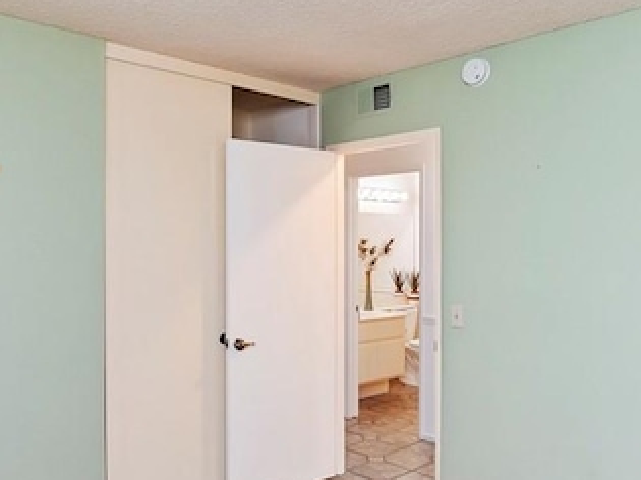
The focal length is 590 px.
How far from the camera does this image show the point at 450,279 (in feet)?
10.6

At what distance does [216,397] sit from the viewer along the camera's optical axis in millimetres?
3322

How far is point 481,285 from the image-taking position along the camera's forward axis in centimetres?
311

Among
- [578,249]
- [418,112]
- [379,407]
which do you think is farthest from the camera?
[379,407]

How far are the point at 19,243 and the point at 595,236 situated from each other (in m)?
2.55

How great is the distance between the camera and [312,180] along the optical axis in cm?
366

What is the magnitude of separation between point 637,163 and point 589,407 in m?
1.09

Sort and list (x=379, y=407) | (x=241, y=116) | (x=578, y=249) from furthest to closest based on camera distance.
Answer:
(x=379, y=407) > (x=241, y=116) > (x=578, y=249)

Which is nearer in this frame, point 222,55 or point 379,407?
point 222,55

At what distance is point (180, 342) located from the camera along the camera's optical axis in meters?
3.15

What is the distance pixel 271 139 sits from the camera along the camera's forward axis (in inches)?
168

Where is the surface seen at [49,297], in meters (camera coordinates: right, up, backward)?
(-1.24, -0.27, -2.61)

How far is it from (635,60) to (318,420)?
2542 mm

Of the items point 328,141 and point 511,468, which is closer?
point 511,468

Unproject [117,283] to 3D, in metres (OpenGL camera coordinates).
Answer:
(-1.03, -0.22, -2.89)

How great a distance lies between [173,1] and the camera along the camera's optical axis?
2391mm

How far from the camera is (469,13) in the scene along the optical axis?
8.58 ft

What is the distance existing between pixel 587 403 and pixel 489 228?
3.06ft

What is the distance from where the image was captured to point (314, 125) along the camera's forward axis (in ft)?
13.1

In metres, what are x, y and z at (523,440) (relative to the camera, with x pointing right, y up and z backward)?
(0.98, -0.98, -2.93)

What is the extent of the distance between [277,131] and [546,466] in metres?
2.67

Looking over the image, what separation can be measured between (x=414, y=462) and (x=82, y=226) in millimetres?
2712

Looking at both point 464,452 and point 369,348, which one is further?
point 369,348
